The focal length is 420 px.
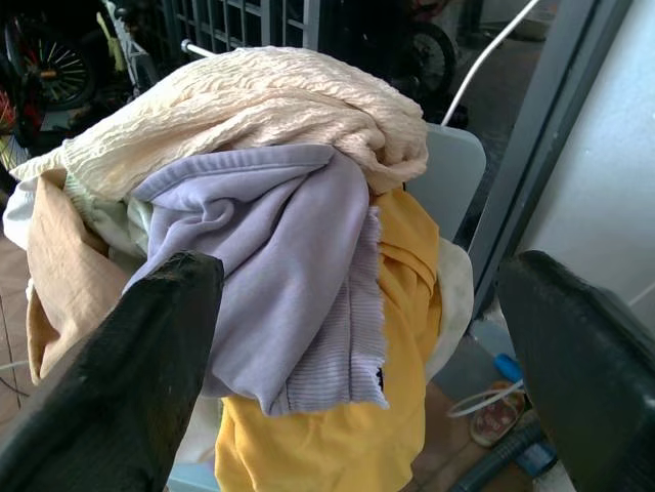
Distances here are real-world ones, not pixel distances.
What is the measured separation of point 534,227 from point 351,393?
78.3 cm

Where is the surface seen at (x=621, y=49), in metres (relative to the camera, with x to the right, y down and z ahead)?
(0.468, -0.300, 0.654)

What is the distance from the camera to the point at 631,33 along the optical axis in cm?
63.8

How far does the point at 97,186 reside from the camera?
245mm

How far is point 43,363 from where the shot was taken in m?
0.22

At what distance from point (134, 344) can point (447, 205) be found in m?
0.50

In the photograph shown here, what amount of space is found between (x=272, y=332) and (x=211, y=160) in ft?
0.35

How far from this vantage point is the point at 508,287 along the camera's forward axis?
9.9 centimetres

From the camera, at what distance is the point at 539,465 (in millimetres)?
822

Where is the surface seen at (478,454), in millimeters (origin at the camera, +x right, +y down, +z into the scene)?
(317, 444, 857)

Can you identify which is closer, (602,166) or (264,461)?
(264,461)

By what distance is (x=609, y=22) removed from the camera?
0.64 metres

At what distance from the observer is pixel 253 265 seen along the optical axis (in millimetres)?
212

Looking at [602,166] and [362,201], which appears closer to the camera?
[362,201]

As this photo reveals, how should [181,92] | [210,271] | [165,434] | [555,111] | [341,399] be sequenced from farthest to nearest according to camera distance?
[555,111] > [181,92] > [341,399] > [210,271] > [165,434]

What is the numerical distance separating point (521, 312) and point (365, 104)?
0.727 feet

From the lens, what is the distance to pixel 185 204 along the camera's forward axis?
0.23m

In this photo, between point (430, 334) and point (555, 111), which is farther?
point (555, 111)

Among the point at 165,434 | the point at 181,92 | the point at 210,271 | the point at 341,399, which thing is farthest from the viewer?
the point at 181,92

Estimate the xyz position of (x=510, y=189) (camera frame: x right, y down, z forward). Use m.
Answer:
(0.366, -0.101, 0.821)

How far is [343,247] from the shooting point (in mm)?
225

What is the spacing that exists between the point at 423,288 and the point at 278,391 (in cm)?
14.9

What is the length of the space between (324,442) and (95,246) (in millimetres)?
171
